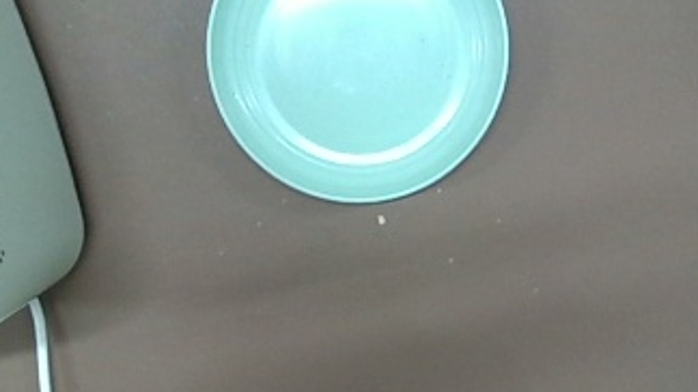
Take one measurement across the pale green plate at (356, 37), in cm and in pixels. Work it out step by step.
Physical span ≈ 19.7 cm
Edge pixels: (207, 49), (507, 49)
Span in the image = 507 − 207 = 300 px
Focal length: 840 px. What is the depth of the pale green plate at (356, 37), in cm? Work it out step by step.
Distance from the camera = focal length × physical span ÷ span in the image = 840 × 19.7 ÷ 300 = 55.2 cm
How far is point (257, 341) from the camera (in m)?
0.611
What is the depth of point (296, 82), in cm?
56.9
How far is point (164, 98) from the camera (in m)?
0.574
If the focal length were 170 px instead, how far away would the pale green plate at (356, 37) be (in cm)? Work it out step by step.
Distance from the camera = focal length × physical span ÷ span in the image = 170 × 19.7 ÷ 300 = 11.2 cm
